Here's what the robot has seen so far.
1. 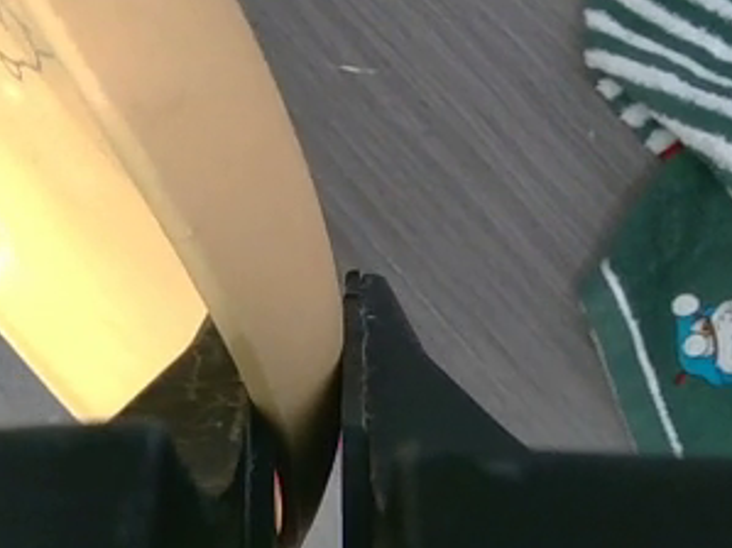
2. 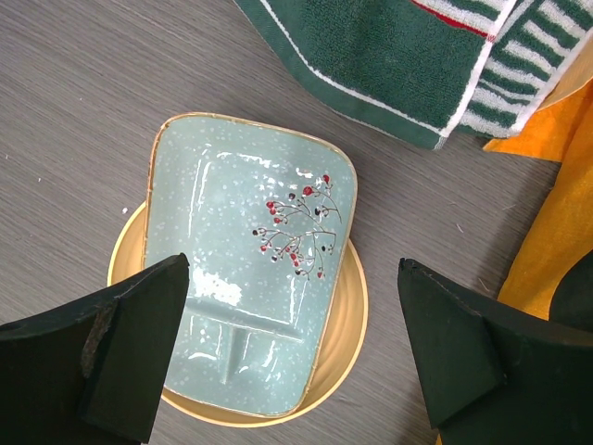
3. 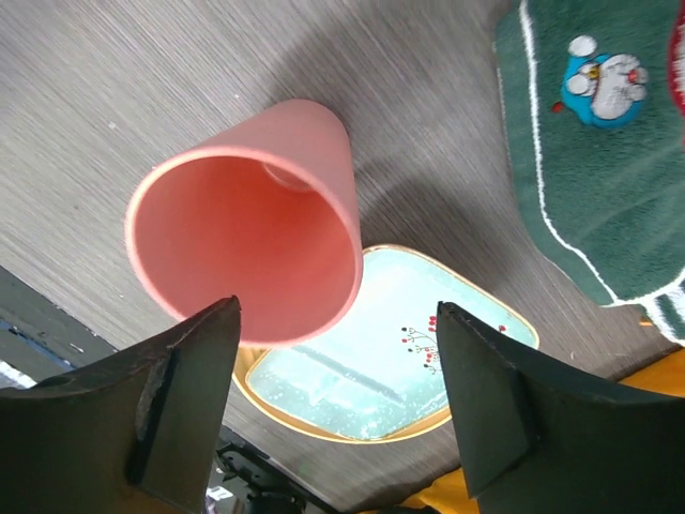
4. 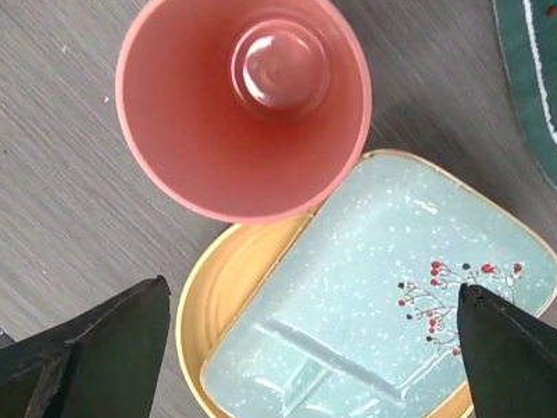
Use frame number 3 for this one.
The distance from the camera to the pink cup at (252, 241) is 0.22m.
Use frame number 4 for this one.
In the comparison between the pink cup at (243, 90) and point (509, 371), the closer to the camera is point (509, 371).
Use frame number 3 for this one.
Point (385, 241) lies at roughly 0.29m from the camera.
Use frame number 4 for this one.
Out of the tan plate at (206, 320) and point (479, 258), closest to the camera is point (479, 258).
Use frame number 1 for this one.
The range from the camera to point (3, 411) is 0.42m.
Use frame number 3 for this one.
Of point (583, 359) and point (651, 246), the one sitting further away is point (583, 359).
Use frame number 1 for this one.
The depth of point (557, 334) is 0.41m.
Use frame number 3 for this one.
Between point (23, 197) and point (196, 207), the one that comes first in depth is point (196, 207).
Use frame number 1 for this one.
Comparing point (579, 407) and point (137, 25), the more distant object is point (579, 407).
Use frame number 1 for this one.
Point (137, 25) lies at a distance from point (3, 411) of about 0.38m.
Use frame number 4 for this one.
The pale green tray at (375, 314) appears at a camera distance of 0.32m.
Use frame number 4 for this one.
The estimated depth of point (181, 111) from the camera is 0.23m.
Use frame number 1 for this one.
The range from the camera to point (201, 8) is 0.08m.
